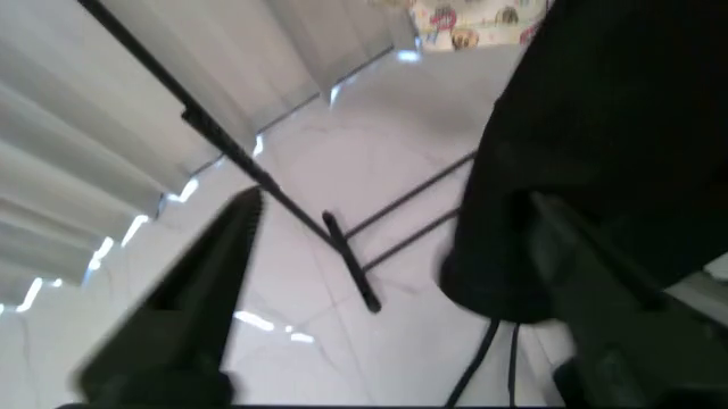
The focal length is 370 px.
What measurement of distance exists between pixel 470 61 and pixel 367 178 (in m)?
0.640

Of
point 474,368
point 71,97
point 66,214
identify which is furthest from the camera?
point 66,214

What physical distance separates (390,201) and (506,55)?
0.747m

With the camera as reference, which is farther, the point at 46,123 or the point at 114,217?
the point at 114,217

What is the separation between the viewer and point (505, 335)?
0.969m

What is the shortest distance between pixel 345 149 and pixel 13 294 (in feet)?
5.310

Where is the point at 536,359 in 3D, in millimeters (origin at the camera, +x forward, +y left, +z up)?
(726, -342, -301)

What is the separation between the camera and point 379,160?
4.575 feet

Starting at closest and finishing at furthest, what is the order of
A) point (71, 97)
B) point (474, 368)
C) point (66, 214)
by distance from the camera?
point (474, 368)
point (71, 97)
point (66, 214)

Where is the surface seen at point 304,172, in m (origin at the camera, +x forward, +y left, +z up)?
(1.488, 0.236, 0.142)

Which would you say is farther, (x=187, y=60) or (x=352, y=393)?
(x=187, y=60)

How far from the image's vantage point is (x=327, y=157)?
148.4 cm

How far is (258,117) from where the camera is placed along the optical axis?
163.1 centimetres

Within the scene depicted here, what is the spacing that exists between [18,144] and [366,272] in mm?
1223

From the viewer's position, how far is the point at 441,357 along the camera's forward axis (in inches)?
39.69

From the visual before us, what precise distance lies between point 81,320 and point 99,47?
1.091 metres

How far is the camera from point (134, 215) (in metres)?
1.622

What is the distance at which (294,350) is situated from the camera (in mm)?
1158

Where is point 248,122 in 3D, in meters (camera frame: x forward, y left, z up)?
(1.605, 0.499, 0.372)

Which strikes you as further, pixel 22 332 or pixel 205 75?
pixel 22 332

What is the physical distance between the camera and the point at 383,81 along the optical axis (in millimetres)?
1578

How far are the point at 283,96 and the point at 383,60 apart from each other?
46.8cm

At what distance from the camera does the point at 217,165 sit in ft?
5.462
